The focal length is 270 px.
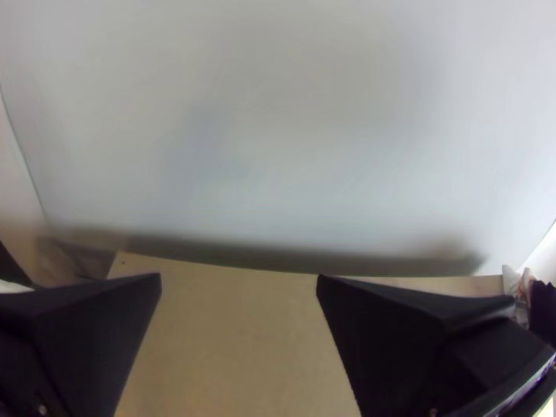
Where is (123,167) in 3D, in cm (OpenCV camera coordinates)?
(-32.7, -9.1, 49.8)

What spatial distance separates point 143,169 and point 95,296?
519 mm

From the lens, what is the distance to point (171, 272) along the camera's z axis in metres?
0.482

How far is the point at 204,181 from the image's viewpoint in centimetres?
52.9

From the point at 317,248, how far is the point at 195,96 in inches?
17.93

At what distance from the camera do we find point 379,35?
34.7 centimetres

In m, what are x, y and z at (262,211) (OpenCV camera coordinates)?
(-0.035, 0.008, 0.585)

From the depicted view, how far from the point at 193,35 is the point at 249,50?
9.4 centimetres

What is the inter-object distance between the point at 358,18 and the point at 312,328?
1.735 ft

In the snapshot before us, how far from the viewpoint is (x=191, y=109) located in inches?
16.85

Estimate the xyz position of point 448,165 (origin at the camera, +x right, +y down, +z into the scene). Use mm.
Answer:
(389, -96, 509)

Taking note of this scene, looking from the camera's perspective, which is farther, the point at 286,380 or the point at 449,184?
the point at 449,184

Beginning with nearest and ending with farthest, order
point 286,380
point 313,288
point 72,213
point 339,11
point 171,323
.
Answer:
point 339,11 < point 286,380 < point 171,323 < point 313,288 < point 72,213

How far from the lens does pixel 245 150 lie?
0.487m

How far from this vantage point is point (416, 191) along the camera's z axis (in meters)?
0.556

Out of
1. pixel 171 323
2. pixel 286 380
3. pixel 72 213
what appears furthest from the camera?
pixel 72 213

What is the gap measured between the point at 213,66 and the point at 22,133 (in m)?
0.532

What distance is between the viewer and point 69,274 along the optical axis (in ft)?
2.648

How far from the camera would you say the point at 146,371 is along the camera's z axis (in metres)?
0.329

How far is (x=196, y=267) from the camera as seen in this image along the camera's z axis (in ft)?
1.649

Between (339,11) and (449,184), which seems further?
(449,184)

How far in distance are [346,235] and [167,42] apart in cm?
56.1

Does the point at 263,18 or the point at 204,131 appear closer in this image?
the point at 263,18
